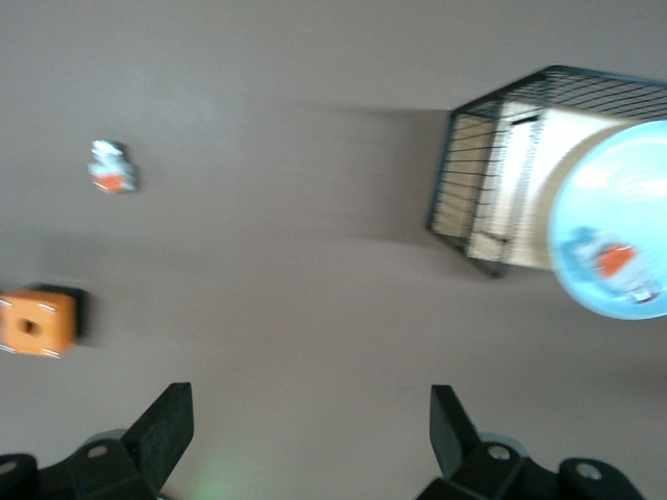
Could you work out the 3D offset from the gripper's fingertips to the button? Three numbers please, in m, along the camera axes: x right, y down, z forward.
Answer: 0.277, -0.056, 0.220
